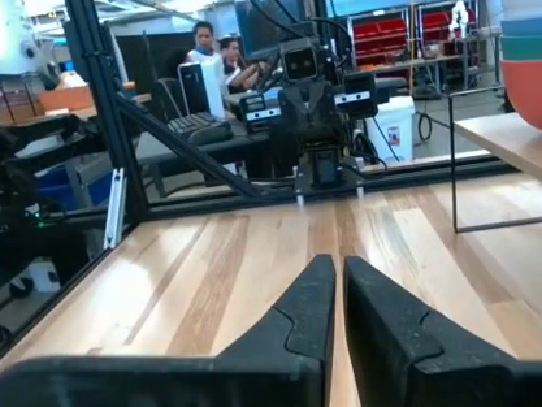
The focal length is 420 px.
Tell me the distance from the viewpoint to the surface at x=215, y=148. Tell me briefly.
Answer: Around 1.186 m.
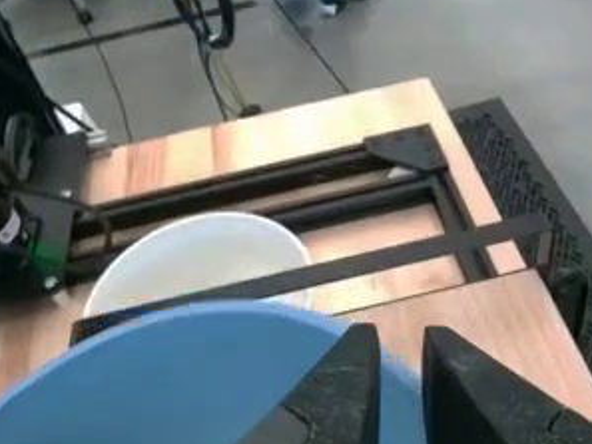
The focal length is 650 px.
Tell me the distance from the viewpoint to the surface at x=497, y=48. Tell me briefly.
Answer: Around 2.314 m.
